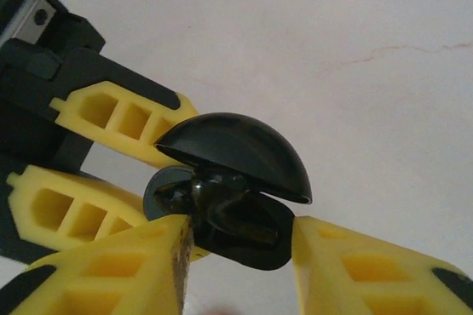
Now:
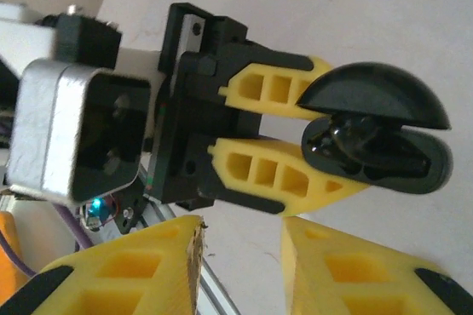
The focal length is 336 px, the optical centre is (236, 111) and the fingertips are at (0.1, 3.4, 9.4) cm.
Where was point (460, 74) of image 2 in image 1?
[292, 131]
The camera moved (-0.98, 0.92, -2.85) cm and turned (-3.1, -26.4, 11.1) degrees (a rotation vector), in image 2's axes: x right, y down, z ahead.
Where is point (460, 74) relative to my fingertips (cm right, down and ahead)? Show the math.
In image 1: (292, 131)
Lens distortion: small, but the point shifts too little to triangulate reliably
Depth ≈ 22.0 cm
Right of the camera ≈ 14.8 cm
Down from the camera ≈ -2.5 cm
Offset = (right, down, depth) − fingertips = (14.8, -2.5, 22.0) − (0.1, 3.4, 9.4) = (14.7, -5.9, 12.6) cm
Between the fingers? no
